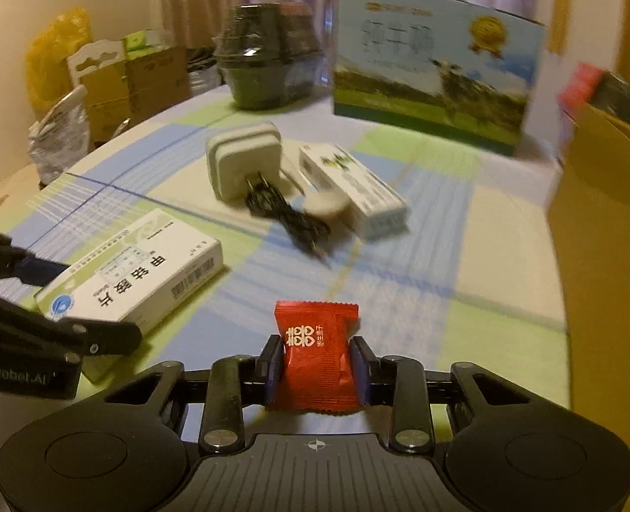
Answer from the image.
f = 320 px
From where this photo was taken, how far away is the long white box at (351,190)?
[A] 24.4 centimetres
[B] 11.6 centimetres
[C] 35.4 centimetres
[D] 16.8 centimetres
[A]
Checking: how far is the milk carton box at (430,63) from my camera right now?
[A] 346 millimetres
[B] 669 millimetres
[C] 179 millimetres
[A]
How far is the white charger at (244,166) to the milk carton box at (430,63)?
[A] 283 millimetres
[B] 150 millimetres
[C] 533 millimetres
[A]
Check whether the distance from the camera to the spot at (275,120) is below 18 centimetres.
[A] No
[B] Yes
[A]
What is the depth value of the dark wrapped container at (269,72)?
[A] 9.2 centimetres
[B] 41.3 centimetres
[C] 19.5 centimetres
[B]
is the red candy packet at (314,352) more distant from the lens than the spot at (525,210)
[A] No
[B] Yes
[A]
